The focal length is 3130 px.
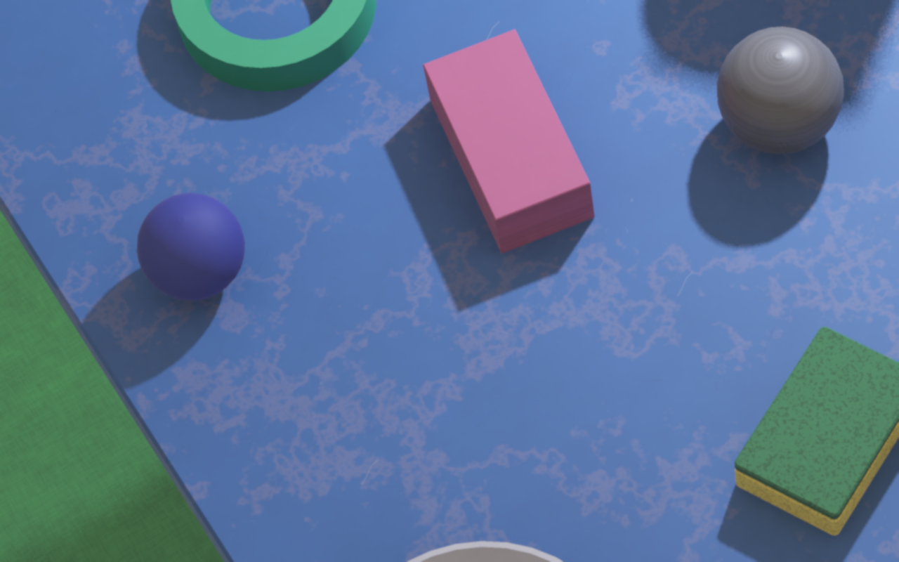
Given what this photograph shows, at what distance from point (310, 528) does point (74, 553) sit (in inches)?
33.75

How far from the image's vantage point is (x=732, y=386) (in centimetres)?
160.5

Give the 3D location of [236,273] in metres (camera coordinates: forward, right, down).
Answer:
(1.643, -0.112, -0.004)

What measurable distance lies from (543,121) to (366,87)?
11.8cm

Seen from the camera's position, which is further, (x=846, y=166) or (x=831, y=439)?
(x=846, y=166)

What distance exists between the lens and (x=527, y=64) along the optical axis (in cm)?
167.1

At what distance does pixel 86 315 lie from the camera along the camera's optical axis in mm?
1667

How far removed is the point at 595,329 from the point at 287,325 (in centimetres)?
16.2

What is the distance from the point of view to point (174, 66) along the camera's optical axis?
1739 millimetres

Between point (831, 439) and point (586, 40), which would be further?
point (586, 40)

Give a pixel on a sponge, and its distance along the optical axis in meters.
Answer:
(824,432), 1.559 meters

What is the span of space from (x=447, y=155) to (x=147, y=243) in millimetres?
175

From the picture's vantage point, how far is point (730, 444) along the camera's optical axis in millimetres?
1589

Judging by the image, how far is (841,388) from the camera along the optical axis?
5.150 ft

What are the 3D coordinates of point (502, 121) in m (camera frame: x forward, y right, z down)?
(1.656, 0.028, -0.084)

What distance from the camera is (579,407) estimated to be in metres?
1.61

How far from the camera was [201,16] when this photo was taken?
1724 mm
